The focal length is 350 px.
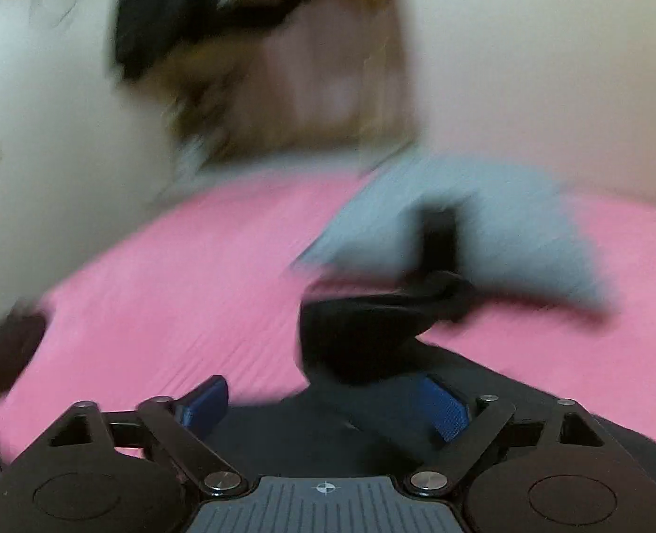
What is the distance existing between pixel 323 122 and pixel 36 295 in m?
1.791

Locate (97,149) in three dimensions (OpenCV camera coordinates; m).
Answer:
(-1.350, -0.717, 1.665)

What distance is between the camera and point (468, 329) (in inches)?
12.84

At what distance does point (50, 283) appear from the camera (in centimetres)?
152.7

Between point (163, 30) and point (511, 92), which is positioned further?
point (163, 30)

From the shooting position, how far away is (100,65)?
4.806 feet

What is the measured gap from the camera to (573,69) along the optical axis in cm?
67.5

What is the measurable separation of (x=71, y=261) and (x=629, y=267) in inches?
90.20

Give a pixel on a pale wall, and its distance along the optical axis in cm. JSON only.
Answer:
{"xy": [561, 87], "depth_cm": 72.4}

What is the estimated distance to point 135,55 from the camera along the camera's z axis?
1.343 meters

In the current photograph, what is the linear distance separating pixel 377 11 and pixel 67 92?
1.667 meters

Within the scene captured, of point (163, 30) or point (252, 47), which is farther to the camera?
point (252, 47)

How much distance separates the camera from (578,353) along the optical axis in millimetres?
265

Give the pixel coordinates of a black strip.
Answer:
[442,242]

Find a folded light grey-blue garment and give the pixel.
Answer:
(468, 223)

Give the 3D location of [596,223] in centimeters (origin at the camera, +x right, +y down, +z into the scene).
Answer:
(48.0, -8.9, 49.4)

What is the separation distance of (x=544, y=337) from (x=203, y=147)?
2.033 metres

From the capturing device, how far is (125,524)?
3.8 cm

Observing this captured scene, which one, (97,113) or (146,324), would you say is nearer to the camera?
(146,324)

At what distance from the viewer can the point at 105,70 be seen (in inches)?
58.46

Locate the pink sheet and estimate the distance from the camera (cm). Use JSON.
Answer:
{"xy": [185, 289], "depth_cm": 50.1}
